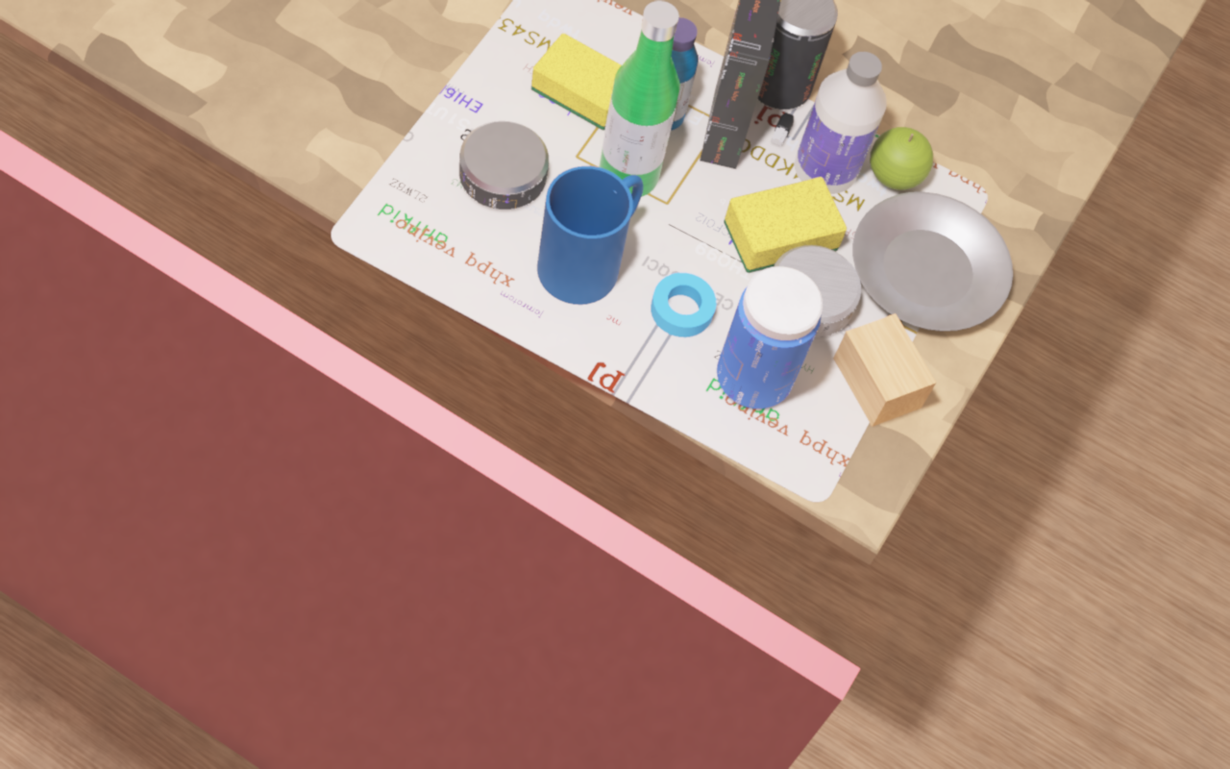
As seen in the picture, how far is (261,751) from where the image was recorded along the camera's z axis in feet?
5.906

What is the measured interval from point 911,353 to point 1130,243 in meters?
1.064

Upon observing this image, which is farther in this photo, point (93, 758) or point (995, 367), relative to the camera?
point (995, 367)

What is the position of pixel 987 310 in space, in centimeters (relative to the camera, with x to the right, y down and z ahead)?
(35.2, -7.0, 153.8)

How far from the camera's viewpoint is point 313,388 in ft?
2.959

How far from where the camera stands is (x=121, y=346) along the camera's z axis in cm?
102.9

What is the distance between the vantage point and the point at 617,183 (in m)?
1.447

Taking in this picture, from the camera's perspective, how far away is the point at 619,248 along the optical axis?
145.3cm

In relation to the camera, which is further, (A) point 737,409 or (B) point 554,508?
(A) point 737,409

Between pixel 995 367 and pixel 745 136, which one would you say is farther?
pixel 995 367

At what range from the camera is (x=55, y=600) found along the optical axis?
1805 mm

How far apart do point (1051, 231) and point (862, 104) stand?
259 mm

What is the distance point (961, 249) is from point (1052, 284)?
2.672ft

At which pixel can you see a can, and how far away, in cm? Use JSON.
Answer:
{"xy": [504, 165], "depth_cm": 153.1}

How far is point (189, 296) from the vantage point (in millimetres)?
901

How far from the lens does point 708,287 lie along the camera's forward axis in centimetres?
151.2

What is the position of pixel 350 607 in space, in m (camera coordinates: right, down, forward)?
(-0.193, 0.162, 1.184)

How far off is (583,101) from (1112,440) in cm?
102.3
